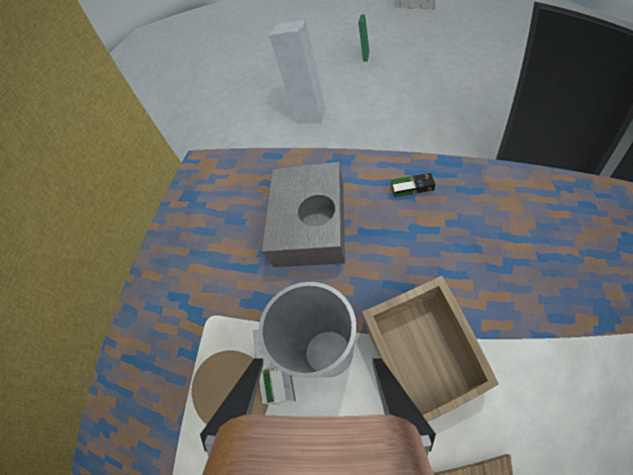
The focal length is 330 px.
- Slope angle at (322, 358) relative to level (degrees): 0 deg
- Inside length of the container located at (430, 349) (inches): 3.9 in
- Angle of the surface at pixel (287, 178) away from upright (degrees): 90 deg
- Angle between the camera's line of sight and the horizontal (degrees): 58 deg
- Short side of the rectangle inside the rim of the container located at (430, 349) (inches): 2.7 in
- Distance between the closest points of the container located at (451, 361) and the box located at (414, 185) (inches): 5.0 in
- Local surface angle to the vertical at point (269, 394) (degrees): 90 deg
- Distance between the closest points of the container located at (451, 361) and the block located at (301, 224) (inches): 2.8 in
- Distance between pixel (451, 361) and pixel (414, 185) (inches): 8.1 in
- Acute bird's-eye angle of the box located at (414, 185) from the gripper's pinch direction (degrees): 6 deg
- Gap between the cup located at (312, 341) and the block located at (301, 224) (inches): 2.8 in
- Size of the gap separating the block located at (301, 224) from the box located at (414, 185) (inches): 2.4 in
